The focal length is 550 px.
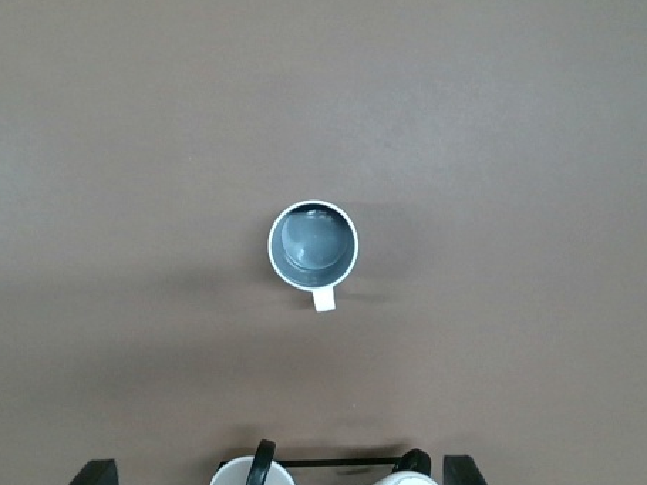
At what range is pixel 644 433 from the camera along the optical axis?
23.94 inches

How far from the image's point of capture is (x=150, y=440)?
2.038ft

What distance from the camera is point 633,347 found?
1.967 ft

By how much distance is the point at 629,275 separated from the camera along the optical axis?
1.943ft

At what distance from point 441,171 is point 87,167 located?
0.379 meters

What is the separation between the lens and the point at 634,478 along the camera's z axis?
0.613 m

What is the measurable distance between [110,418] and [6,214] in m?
0.257

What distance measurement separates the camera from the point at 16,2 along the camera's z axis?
0.578 metres

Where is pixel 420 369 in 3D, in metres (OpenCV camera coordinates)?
(0.107, 0.141, 0.607)

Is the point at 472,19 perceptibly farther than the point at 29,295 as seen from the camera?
No

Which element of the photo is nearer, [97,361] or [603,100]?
[603,100]

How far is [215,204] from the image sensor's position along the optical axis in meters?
0.595

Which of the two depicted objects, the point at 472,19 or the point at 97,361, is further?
the point at 97,361

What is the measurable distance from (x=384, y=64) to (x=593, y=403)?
1.428 ft

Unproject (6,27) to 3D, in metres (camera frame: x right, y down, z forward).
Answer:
(-0.334, -0.226, 0.581)

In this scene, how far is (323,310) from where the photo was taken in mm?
601

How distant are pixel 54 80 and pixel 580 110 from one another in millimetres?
553
